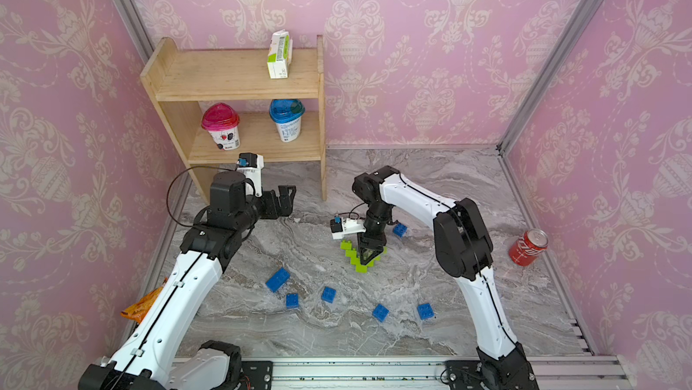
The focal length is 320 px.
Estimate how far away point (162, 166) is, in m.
1.062
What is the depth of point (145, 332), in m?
0.427
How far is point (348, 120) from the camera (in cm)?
116.7
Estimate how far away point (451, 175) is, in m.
1.145
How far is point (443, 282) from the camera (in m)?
0.900
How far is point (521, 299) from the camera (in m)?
0.871
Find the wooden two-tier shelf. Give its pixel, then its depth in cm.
(179, 93), 74.0 cm
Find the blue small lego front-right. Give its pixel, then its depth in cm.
(426, 312), 83.5 cm
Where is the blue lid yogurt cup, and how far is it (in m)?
(288, 113), 0.878 m
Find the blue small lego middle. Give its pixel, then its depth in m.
(328, 294), 0.863 m
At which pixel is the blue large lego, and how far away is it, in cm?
(281, 275), 90.0 cm
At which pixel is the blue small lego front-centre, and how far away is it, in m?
(380, 312), 0.834 m
